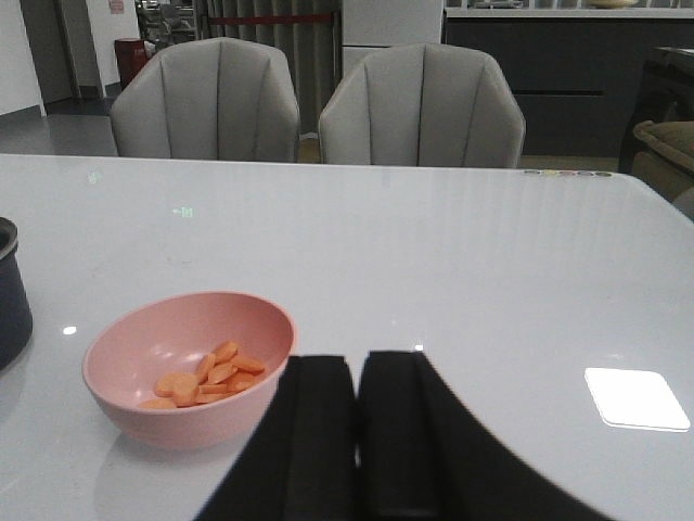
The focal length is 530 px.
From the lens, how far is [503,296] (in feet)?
1.66

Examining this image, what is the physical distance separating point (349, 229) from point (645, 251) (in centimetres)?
33.5

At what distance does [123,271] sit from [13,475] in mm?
269

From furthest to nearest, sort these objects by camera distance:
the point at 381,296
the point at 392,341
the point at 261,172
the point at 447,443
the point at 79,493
the point at 261,172, the point at 381,296, the point at 392,341, the point at 79,493, the point at 447,443

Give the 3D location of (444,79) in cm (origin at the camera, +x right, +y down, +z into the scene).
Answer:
(20.0, -36.6, 115.3)

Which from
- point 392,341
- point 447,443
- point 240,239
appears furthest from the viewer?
point 240,239

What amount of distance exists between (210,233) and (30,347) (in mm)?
251

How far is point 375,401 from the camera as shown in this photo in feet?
0.33

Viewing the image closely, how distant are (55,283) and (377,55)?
2.800 ft

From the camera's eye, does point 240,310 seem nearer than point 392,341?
Yes

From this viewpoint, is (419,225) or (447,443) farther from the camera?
(419,225)

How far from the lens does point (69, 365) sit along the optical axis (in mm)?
424

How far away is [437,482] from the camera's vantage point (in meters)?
0.08

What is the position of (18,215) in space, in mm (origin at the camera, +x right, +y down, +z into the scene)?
(-450, -46, 726)

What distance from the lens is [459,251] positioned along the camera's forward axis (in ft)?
1.96

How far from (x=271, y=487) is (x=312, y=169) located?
82.4 centimetres

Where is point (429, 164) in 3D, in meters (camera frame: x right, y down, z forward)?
(0.176, -0.190, 1.190)

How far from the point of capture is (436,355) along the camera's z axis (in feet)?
1.40

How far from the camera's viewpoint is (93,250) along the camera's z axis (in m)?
0.62

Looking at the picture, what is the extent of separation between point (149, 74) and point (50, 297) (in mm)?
799

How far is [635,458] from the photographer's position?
0.33 m

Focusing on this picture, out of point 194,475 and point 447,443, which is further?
point 194,475

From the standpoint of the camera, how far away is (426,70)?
116.8cm
